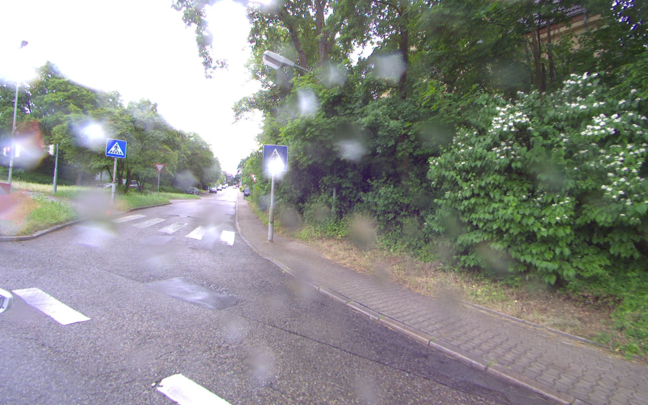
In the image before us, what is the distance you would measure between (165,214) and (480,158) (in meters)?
15.6

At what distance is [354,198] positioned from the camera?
11.2m

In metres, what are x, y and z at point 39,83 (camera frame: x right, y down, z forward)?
(-33.81, -14.57, 39.35)

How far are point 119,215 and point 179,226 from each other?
303 cm

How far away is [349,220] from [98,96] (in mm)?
45761

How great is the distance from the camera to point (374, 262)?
326 inches

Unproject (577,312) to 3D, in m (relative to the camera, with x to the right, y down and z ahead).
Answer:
(3.90, 1.51, 5.16)

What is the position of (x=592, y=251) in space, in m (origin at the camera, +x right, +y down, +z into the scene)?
(4.32, 0.62, 5.38)

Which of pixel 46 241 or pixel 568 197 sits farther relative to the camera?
pixel 46 241

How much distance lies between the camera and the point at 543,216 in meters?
5.50

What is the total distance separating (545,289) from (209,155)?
73.5 meters

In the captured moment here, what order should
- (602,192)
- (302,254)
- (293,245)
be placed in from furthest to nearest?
(293,245)
(302,254)
(602,192)

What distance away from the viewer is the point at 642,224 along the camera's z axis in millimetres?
4531

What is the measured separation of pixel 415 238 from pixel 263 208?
14.9m

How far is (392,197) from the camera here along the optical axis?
28.5ft

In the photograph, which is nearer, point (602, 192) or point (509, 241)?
point (602, 192)

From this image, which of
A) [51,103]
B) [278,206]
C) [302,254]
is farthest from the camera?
[51,103]

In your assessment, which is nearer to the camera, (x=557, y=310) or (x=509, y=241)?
(x=557, y=310)

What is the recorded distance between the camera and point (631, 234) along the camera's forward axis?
498cm

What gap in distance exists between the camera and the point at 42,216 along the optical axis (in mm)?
8890

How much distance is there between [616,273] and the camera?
5.39m

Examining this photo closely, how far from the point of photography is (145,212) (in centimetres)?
1684

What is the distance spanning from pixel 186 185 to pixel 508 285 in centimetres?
7987
